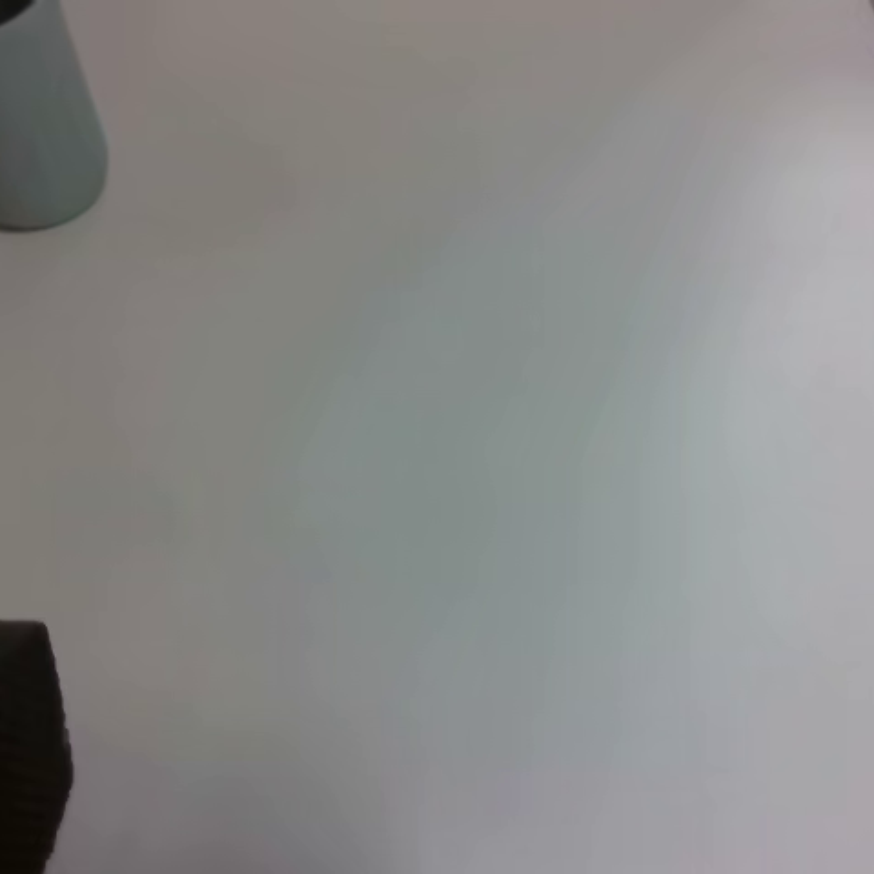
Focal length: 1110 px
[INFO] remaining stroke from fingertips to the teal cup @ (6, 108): 28.7 centimetres
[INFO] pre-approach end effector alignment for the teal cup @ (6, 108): left 15.6 centimetres, up 3.2 centimetres
